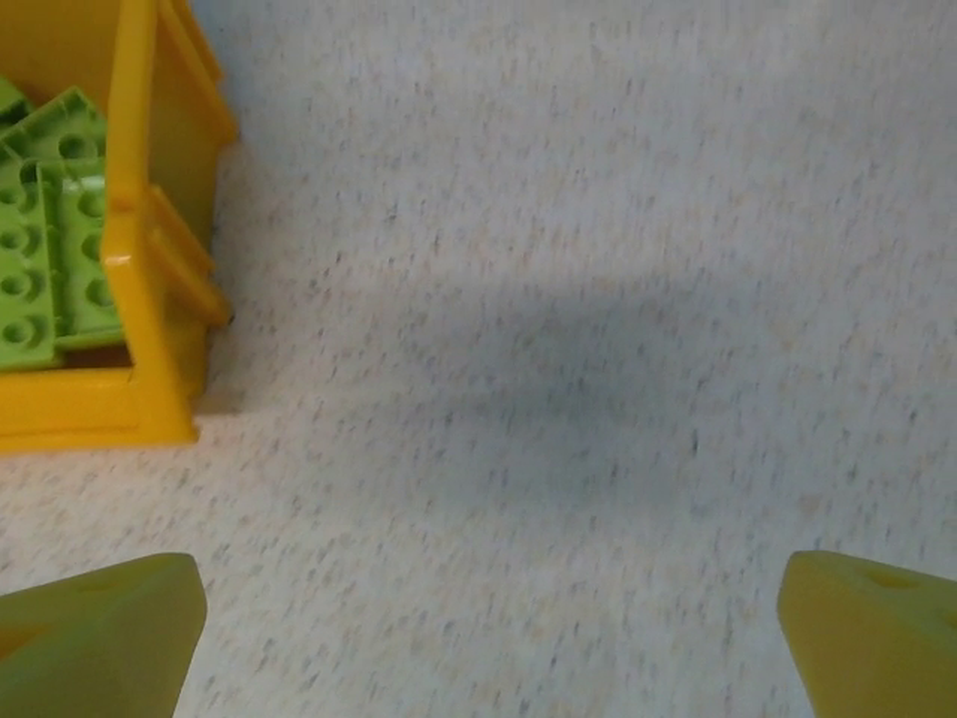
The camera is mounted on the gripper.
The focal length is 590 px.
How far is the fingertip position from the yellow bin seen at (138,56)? 19.0cm
